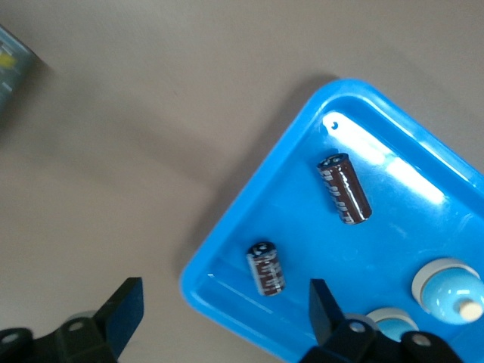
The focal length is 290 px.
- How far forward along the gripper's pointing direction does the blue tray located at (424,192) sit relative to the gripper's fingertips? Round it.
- 12 centimetres from the fingertips.
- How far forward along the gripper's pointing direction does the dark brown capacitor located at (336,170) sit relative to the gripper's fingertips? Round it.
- 9 centimetres from the fingertips.
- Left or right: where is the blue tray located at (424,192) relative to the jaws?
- It's right for the blue tray located at (424,192).
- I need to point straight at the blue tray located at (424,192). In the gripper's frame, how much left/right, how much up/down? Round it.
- The gripper should go 19 centimetres right and 4 centimetres up.
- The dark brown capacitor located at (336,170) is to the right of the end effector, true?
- Yes.
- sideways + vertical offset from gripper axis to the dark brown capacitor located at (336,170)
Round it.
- Shift 9 centimetres right and 7 centimetres up.
